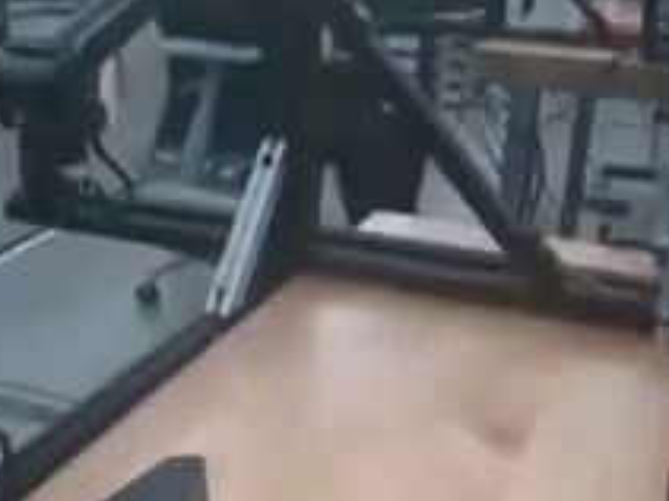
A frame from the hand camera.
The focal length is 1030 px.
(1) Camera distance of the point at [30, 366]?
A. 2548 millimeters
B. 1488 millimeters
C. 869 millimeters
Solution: A
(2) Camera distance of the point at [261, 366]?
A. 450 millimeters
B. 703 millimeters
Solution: B
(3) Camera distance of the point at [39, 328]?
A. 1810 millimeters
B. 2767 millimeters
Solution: B
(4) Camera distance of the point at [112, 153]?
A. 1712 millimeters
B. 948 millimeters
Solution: B
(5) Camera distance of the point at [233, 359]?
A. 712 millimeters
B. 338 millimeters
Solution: A
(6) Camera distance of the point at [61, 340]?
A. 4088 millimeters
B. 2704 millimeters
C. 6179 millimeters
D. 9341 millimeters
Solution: B
